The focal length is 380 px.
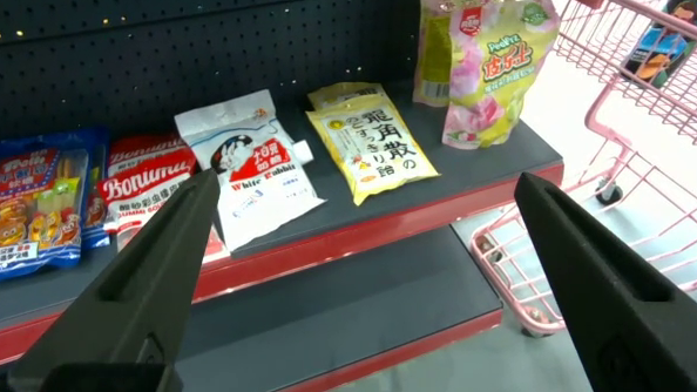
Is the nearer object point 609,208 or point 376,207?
point 376,207

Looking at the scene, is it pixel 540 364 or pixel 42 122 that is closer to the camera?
pixel 42 122

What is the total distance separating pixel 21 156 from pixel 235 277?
347 millimetres

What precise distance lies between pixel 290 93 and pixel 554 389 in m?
0.845

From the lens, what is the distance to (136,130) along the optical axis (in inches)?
23.65

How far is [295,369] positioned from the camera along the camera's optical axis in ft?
2.440

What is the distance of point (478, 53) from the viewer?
19.96 inches

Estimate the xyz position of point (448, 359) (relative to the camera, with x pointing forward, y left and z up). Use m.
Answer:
(0.877, -0.229, -0.376)

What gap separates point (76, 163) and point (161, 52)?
0.192 metres

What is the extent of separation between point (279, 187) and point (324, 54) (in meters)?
0.269

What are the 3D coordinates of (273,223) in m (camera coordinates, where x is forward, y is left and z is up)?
(0.478, 0.093, -0.035)

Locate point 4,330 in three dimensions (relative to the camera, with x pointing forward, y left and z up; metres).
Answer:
(0.389, 0.358, -0.139)

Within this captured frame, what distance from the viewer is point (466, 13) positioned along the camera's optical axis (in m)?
0.495

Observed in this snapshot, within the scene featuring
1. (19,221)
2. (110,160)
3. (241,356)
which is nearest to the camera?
(19,221)

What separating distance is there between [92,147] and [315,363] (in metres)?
0.543

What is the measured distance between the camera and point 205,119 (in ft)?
1.757

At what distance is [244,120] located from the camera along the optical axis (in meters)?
0.555

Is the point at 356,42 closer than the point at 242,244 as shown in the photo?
No

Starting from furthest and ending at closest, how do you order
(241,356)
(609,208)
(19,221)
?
(609,208)
(241,356)
(19,221)

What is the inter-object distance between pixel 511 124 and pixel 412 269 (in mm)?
421

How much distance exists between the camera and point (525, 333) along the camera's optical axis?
3.051 feet

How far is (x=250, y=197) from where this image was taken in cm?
48.2

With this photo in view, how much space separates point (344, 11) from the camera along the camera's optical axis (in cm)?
59.7
